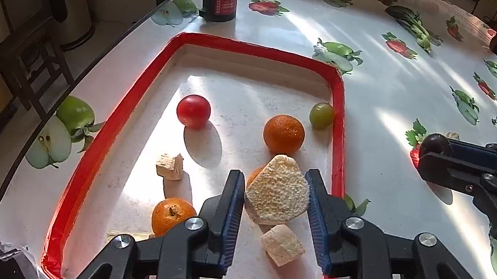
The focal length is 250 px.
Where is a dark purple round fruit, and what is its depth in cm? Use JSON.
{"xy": [435, 145], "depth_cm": 13.8}
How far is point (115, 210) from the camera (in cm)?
16.1
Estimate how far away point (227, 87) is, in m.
0.274
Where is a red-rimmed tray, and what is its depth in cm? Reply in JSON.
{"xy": [338, 123], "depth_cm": 24.0}
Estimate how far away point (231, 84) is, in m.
0.278
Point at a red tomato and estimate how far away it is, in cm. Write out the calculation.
Location: (194, 111)
Endpoints: (187, 128), (199, 95)
Size in the image = √((199 - 187)² + (128 - 95)²) = 35 px
Real size ≈ 3.3 cm
Depth = focal length × real size / size in the image = 250 × 3.3 / 35 = 23.6 cm
